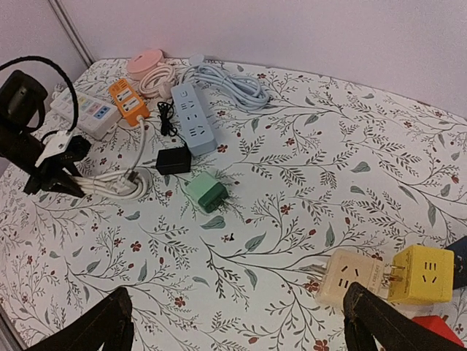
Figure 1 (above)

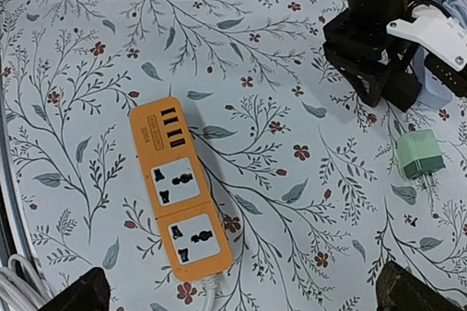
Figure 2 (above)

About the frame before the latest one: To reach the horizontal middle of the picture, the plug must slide left.
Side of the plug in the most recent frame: right.
